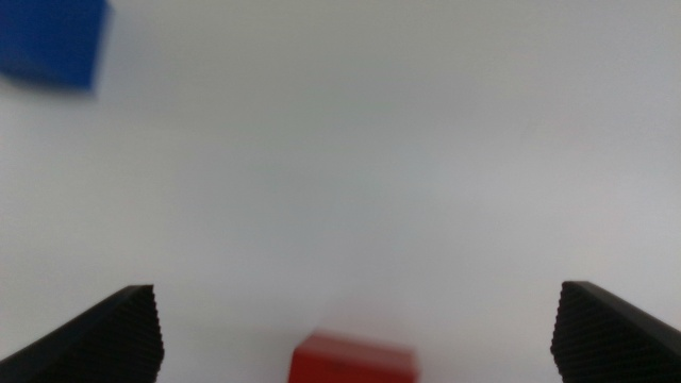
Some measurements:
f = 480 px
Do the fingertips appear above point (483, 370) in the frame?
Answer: yes
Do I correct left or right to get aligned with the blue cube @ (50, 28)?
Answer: left
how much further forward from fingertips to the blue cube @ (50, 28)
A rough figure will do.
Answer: 0.14 meters
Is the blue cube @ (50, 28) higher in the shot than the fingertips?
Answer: yes
